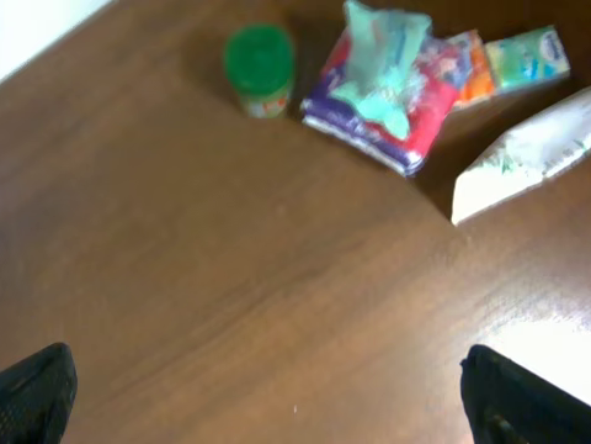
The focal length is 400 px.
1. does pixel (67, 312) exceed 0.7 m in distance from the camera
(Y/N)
N
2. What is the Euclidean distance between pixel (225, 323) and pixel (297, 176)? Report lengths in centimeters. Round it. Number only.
18
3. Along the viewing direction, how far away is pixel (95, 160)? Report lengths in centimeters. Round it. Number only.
47
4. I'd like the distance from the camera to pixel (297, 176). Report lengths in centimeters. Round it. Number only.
46
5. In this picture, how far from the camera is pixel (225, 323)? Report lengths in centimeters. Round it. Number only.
44
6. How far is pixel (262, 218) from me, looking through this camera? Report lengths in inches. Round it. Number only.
18
